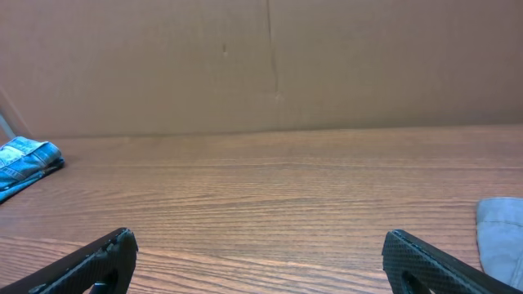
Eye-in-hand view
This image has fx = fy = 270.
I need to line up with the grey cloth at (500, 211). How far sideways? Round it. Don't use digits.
Eleven inches right.
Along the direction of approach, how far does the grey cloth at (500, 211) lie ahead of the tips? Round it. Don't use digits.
Seven inches.
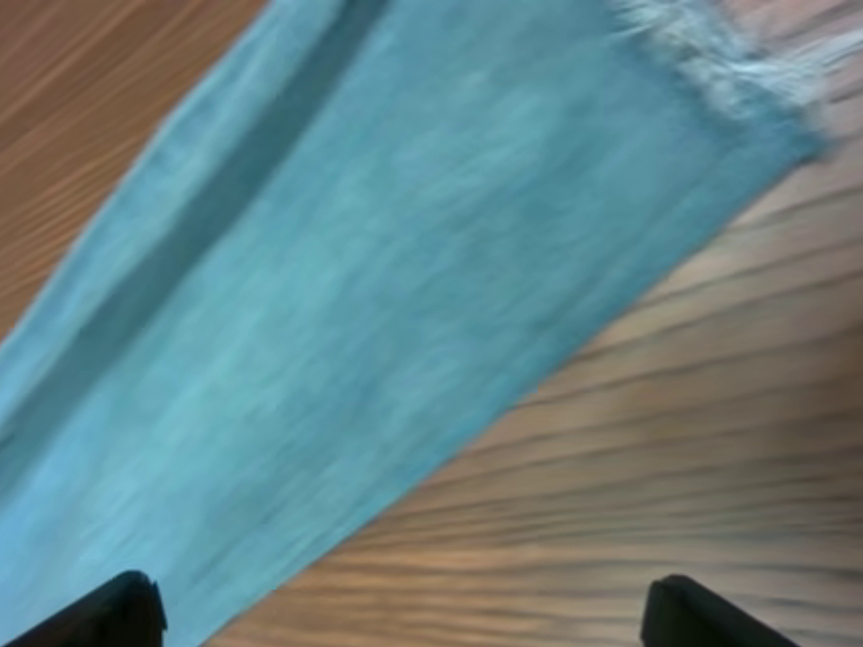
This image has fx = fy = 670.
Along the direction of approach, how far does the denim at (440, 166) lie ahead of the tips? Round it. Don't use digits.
Five inches.
